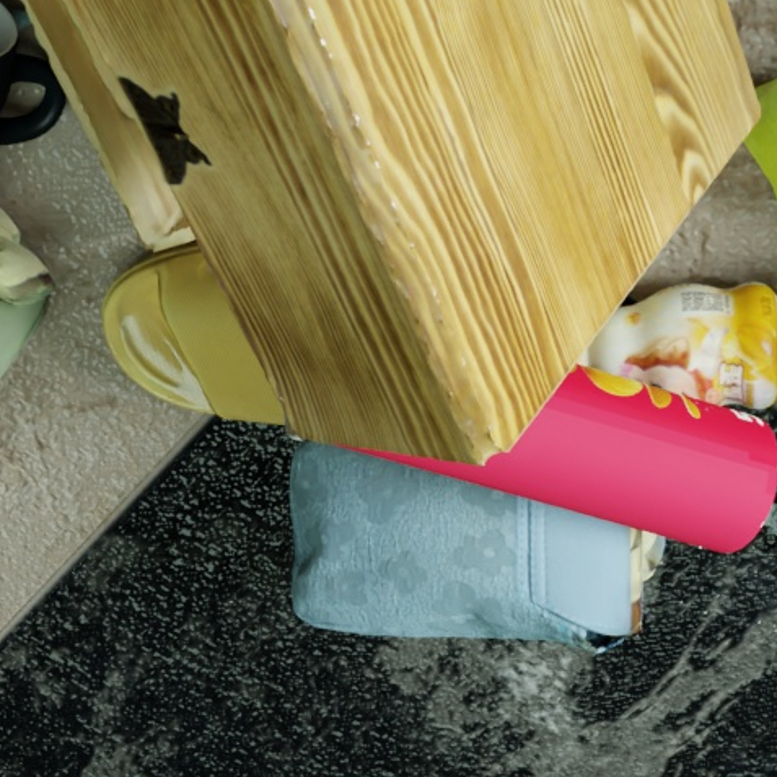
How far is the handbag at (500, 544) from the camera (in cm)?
79.1
